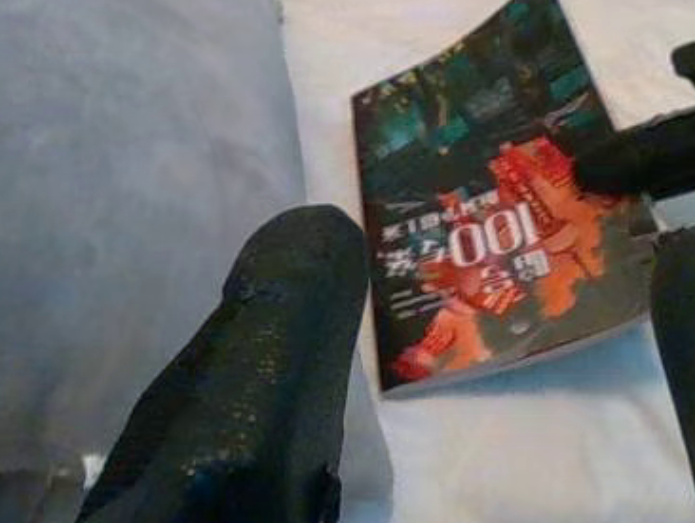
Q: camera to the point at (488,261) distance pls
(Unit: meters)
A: Somewhere near 0.372 m.
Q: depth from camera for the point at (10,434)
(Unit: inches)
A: Estimated at 9.7 in.
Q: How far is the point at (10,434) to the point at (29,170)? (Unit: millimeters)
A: 79 mm
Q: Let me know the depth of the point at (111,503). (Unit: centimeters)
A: About 6.5 cm.
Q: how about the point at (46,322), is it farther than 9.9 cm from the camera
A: Yes
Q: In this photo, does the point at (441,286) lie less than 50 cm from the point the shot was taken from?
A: Yes
